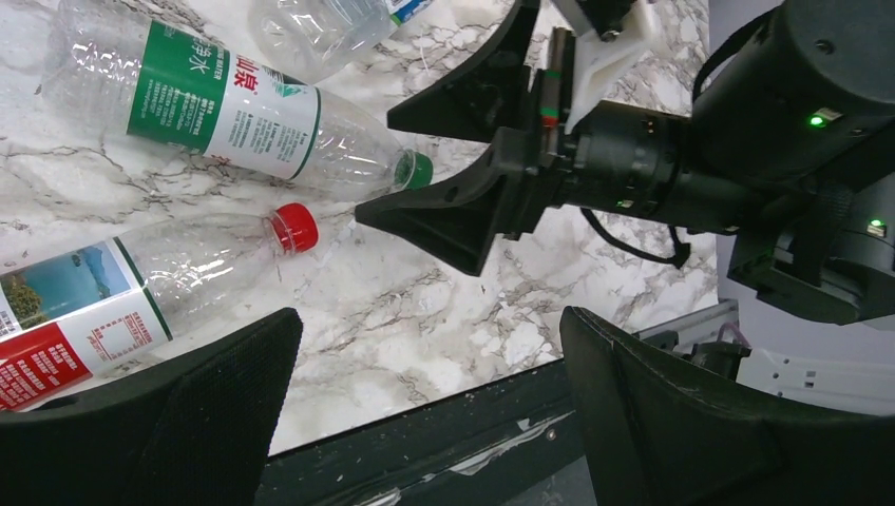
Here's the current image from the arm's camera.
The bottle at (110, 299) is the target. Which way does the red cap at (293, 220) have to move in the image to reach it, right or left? left
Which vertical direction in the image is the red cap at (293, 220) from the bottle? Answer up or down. up
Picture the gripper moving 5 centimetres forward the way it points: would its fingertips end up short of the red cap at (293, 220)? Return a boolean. True
